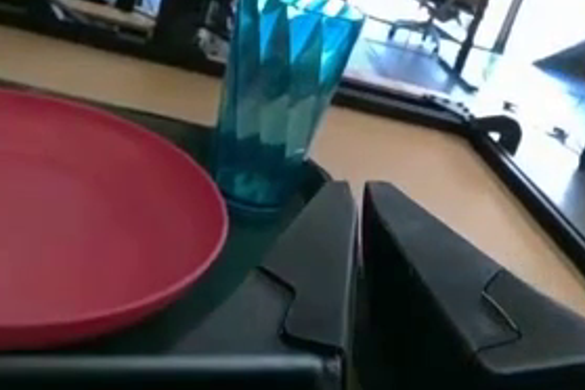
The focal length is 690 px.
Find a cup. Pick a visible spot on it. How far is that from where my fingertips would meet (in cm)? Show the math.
Where the fingertips would meet: at (374, 220), depth: about 10.9 cm
Cup: at (298, 30), depth: about 44.2 cm
Forward = object depth - fingertip depth = 44.2 - 10.9 = 33.3 cm
Right of the fingertips: about -1.6 cm
Down from the fingertips: about -6.6 cm
Distance = sqrt(forward^2 + right^2 + down^2) = sqrt(33.3^2 + (-1.6)^2 + (-6.6)^2) = 34.0 cm
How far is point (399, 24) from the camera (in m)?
4.92
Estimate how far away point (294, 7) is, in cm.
44.6
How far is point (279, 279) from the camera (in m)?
0.07
